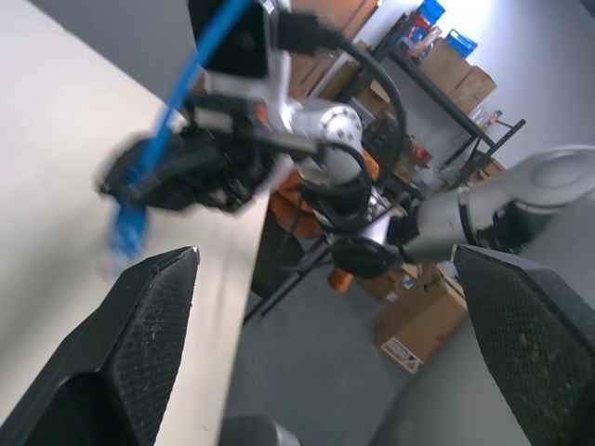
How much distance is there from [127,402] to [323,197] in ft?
0.90

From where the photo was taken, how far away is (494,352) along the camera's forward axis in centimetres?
8.3

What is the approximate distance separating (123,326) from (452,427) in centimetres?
22.9

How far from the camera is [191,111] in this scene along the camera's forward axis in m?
0.20

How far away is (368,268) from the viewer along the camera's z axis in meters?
0.35

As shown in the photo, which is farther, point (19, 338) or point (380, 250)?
point (380, 250)

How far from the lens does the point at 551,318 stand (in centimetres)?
6.4

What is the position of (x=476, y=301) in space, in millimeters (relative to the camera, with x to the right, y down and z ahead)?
(45, 20, 92)

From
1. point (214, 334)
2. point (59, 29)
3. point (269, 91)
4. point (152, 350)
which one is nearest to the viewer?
point (152, 350)

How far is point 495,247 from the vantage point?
289mm

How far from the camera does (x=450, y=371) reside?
0.24 metres

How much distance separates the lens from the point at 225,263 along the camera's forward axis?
389mm

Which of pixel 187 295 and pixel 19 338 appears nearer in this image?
pixel 187 295

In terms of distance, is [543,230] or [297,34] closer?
[297,34]

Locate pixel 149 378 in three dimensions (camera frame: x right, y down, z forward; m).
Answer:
(-0.028, 0.029, 0.068)

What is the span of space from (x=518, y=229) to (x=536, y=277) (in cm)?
24.4

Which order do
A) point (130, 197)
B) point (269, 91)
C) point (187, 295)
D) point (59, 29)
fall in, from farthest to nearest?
1. point (59, 29)
2. point (269, 91)
3. point (130, 197)
4. point (187, 295)

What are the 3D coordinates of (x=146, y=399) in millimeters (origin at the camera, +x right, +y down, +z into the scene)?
(-28, 32, 67)

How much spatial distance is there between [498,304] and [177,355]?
0.242ft

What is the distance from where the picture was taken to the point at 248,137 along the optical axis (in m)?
0.19

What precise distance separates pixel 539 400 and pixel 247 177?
169 millimetres

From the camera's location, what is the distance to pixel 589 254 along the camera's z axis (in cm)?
21.8
